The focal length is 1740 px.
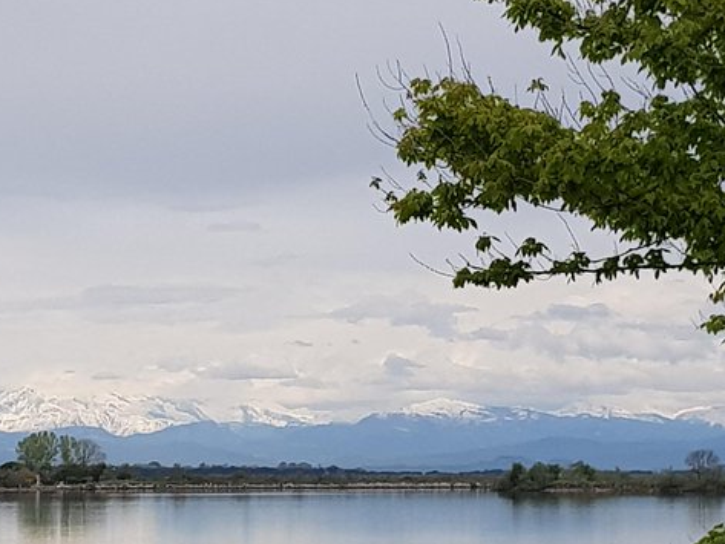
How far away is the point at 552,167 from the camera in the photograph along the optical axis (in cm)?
1540

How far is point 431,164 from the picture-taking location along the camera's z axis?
17.0m

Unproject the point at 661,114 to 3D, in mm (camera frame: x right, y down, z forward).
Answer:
(2730, -1444, 16241)

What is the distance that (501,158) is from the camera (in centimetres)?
1602

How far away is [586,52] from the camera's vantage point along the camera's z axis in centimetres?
1692

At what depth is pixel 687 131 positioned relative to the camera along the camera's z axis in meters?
16.1

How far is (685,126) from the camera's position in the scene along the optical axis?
16096 mm

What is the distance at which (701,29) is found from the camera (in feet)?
50.6

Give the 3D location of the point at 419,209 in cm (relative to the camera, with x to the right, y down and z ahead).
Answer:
(54, -60, 1678)

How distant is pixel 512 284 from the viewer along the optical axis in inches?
662

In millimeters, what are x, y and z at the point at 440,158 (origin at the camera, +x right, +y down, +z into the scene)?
(746, -1091, 16901)

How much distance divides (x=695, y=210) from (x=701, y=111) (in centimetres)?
121

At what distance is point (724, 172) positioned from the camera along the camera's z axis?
1607cm

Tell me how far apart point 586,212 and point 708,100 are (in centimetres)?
161
